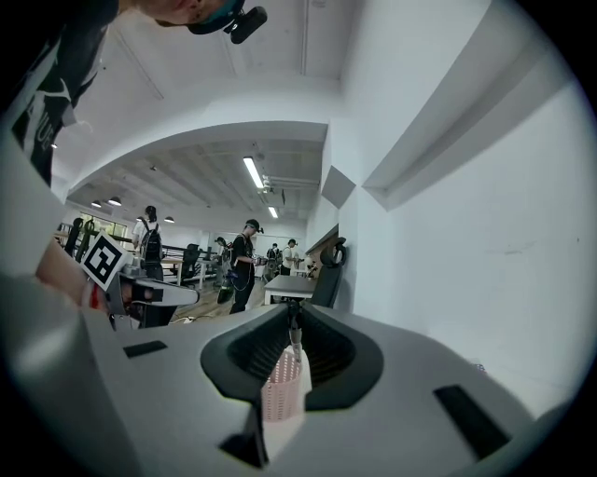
Of the spot at pixel 196,162 and the spot at pixel 407,307, the one farther from the camera is the spot at pixel 196,162.
The distance from the camera to the spot at pixel 270,191 is 366.4 centimetres.
Between the spot at pixel 343,130 and the spot at pixel 423,310, the one that comes first in depth is the spot at pixel 423,310.
Seen from the camera, the spot at pixel 380,297 lies at a depth of 66.7 centimetres.
Seen from the camera, the spot at pixel 314,198 lies at a depth of 382.6 centimetres.
The distance from the spot at pixel 407,307 to the spot at pixel 270,191 is 373.9 centimetres.
The spot at pixel 196,162 lies at a distance from the spot at pixel 423,310 of about 467.2 centimetres.
